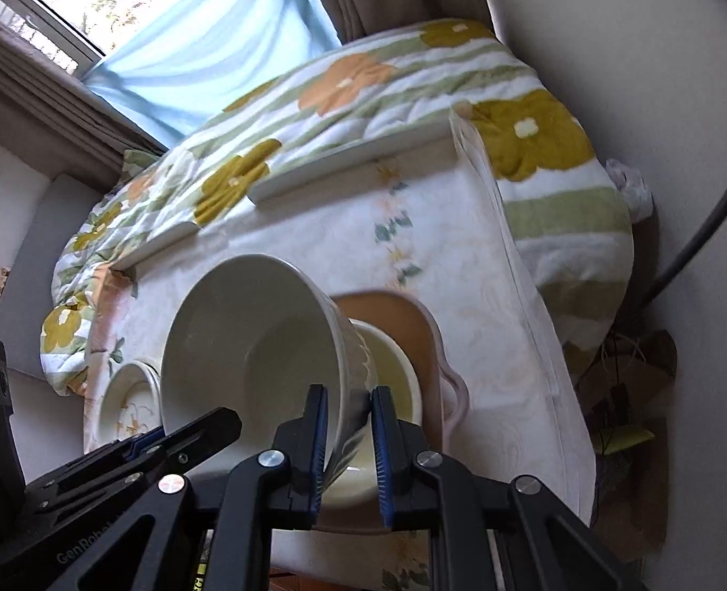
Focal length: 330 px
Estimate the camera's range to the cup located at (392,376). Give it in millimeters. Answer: 165mm
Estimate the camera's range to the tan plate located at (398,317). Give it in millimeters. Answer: 181mm
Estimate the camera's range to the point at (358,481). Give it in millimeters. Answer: 136mm
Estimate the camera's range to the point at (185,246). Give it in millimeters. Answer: 406mm
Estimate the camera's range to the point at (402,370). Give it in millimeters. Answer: 161mm
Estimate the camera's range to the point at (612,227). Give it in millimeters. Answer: 347mm
